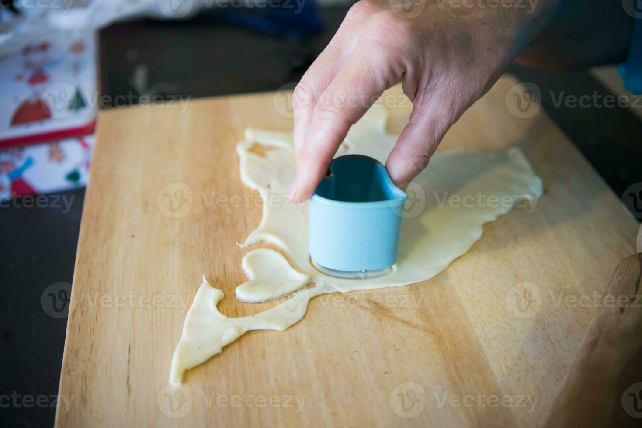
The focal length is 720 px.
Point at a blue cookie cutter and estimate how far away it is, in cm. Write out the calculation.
Pixel: (355, 219)
Endpoints: (348, 276), (362, 156)
Span in pixels = √((362 - 348)² + (276 - 156)²) = 121 px
Physical span ≈ 7.0 cm
Distance from the camera = focal length × physical span / span in pixels = 720 × 7.0 / 121 = 41.7 cm
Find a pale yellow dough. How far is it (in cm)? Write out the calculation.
Pixel: (285, 227)
Endpoints: (187, 314), (524, 155)
Span in pixels = √((524 - 187)² + (314 - 155)²) = 373 px
Physical span ≈ 24.2 cm
Distance from the camera = focal length × physical span / span in pixels = 720 × 24.2 / 373 = 46.7 cm
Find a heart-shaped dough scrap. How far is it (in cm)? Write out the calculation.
Pixel: (268, 276)
Endpoints: (236, 287), (309, 275)
Span in pixels = √((309 - 236)² + (287 - 275)²) = 74 px
Physical span ≈ 4.4 cm
Distance from the camera = focal length × physical span / span in pixels = 720 × 4.4 / 74 = 42.8 cm
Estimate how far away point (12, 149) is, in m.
0.553
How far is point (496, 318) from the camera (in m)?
0.414
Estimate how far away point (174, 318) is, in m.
0.410
